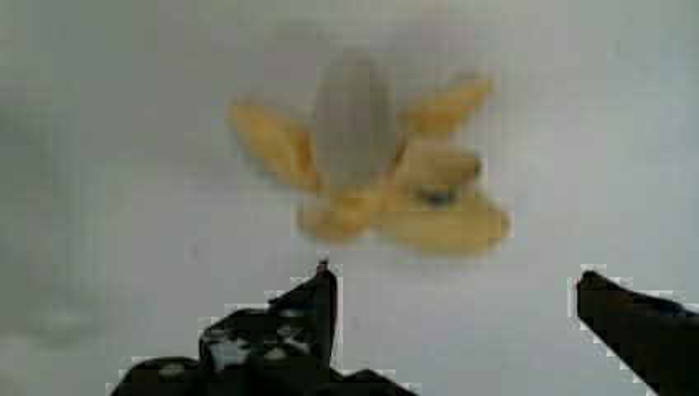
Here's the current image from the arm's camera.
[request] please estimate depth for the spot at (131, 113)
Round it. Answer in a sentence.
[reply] Its depth is about 10 inches.
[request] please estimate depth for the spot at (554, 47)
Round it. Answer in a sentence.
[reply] Its depth is about 10 inches.
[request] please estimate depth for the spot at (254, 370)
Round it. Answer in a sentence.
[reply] Its depth is about 4 inches.
